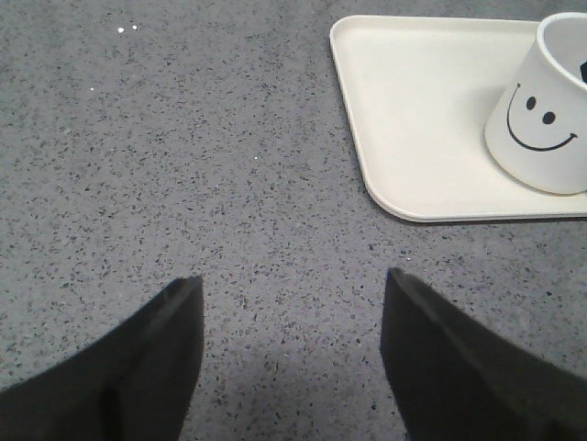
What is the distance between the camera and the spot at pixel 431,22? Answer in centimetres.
Around 41.7 cm.
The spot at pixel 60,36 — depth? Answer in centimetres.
36.4 cm or so.
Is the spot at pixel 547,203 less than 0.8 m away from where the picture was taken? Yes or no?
Yes
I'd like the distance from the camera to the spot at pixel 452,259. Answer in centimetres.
I'd estimate 28.1 cm.
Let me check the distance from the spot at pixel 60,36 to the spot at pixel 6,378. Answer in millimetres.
My estimate is 268 mm.
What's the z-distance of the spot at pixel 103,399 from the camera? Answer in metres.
About 0.066 m.
